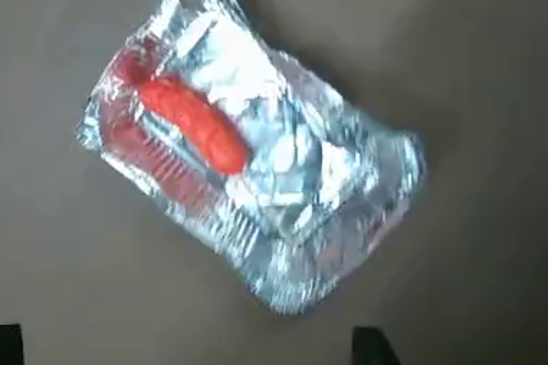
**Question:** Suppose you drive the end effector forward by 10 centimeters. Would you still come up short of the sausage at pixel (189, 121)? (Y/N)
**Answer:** Y

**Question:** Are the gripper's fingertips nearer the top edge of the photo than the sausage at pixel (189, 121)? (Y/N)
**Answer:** N

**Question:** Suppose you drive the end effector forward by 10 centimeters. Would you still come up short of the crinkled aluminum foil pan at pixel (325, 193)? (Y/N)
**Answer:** Y

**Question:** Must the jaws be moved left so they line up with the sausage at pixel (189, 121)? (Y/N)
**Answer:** Y

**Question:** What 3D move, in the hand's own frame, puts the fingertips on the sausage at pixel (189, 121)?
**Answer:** 0.8 inches left, 1.6 inches up, 10.9 inches forward

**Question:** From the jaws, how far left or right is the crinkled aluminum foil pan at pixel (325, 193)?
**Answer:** 3.3 inches right

